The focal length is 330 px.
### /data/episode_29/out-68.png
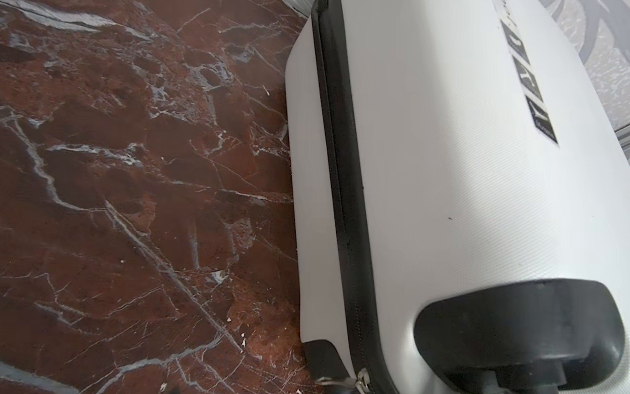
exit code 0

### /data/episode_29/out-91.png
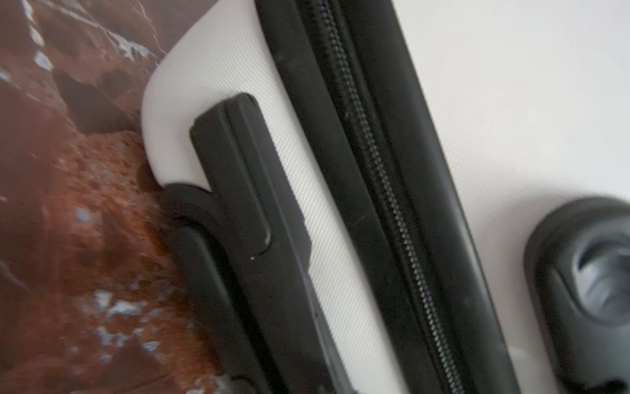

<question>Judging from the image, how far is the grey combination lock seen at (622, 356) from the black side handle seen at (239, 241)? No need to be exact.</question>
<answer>~11cm</answer>
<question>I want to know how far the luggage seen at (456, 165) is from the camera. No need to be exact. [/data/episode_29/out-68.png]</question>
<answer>~16cm</answer>
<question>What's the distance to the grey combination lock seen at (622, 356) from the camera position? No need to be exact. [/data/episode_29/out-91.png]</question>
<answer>~7cm</answer>
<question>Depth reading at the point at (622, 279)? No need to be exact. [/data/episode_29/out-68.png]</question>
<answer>~15cm</answer>
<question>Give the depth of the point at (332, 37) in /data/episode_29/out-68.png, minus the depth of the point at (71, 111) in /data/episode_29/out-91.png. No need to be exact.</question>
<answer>13cm</answer>
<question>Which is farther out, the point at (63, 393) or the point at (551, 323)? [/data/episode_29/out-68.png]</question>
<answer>the point at (63, 393)</answer>
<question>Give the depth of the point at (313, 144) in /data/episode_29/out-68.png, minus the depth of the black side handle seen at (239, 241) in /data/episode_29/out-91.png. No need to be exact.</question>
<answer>17cm</answer>
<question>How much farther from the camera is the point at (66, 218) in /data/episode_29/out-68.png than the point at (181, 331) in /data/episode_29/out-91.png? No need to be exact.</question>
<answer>8cm</answer>
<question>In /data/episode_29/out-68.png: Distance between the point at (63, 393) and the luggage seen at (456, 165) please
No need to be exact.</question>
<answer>~25cm</answer>
